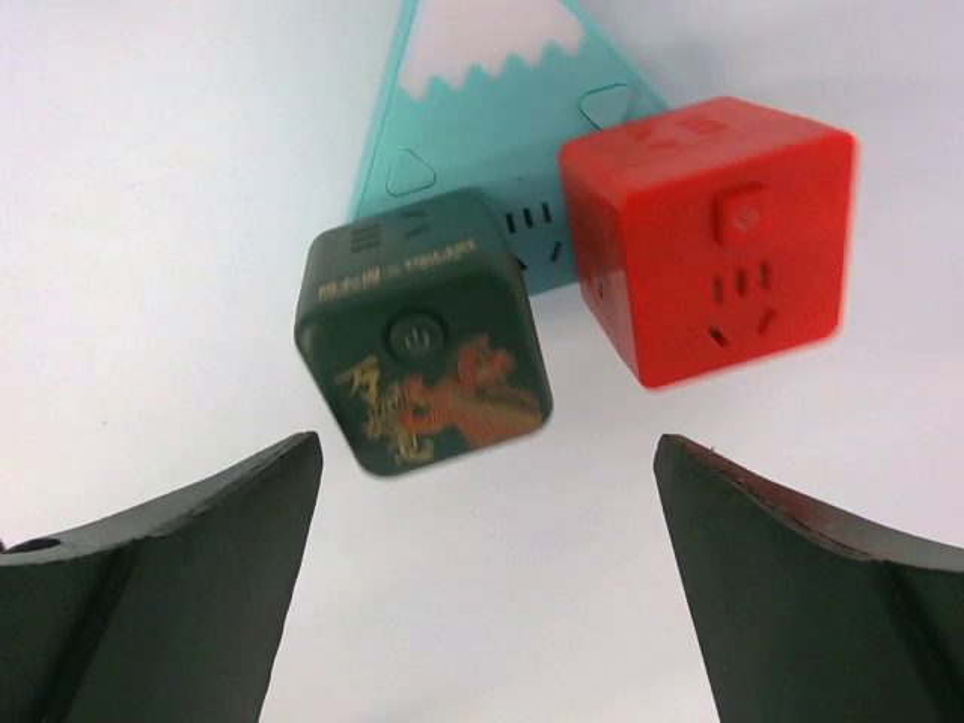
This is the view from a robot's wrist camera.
If you had to point to where the red cube at (x=708, y=210) is, would you point right or left of centre?
right
Asked to hand over the right-hand one of the two as seen in the picture, which would you give, the red cube at (x=708, y=210) or the teal triangular power strip?
the red cube
